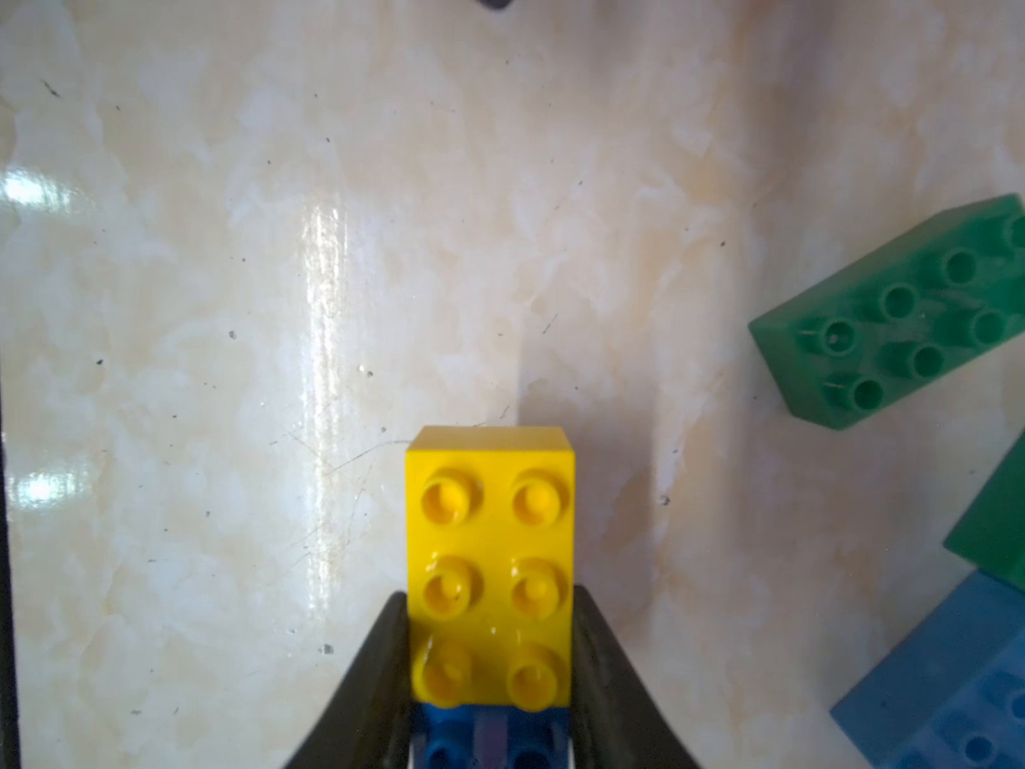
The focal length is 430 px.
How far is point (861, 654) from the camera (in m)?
0.141
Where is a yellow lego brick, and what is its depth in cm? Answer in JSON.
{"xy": [491, 479], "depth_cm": 8.0}
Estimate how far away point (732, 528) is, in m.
0.139
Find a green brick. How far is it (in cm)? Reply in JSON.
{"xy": [961, 284], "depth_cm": 10.8}
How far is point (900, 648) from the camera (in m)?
0.137
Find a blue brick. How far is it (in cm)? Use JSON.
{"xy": [990, 690], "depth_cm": 12.0}
